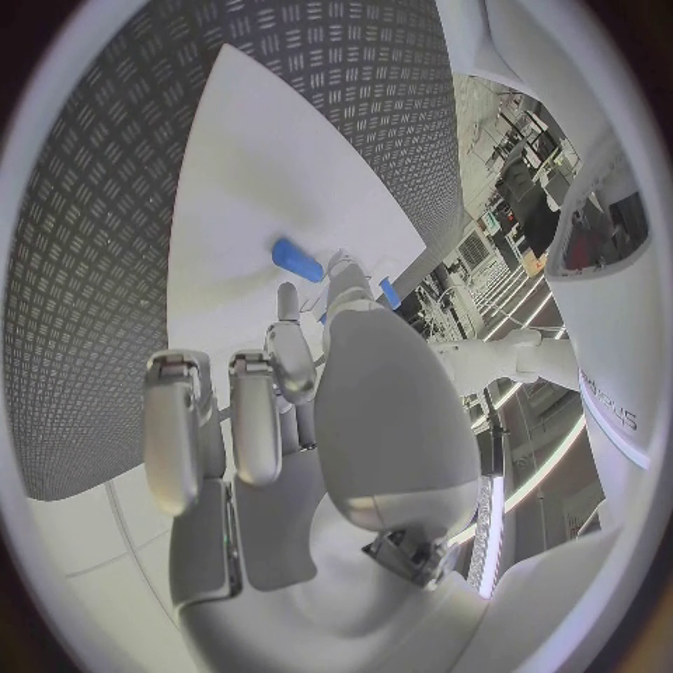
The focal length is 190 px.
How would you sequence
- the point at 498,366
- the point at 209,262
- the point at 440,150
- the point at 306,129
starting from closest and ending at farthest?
the point at 306,129, the point at 209,262, the point at 440,150, the point at 498,366

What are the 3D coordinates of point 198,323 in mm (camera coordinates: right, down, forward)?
(-99, -7, 123)

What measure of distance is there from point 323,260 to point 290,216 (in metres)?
0.059

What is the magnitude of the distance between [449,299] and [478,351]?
1.429ft

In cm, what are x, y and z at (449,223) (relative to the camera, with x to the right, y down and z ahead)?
(24.8, -18.5, 32.0)

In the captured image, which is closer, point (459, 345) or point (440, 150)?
point (440, 150)

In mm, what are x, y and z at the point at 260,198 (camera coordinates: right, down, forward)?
(-37, -57, 86)

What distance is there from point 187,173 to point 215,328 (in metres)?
0.108

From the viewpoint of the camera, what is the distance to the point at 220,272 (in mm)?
105

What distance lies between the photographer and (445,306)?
75.2 centimetres

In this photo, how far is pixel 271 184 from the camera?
0.273ft

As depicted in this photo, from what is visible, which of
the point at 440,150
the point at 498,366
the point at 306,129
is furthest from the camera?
the point at 498,366

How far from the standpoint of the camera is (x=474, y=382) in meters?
0.365

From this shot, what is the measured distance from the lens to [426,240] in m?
0.309

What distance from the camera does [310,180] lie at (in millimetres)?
95

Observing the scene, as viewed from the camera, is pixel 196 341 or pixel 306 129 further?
pixel 196 341

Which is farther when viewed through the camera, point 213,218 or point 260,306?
point 260,306

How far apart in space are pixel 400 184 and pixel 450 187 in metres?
0.124

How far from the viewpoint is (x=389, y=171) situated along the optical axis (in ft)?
0.407

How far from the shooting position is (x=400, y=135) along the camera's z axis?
0.098 meters

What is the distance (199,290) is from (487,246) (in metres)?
2.717

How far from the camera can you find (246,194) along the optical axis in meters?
0.079

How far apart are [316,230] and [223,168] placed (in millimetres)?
77
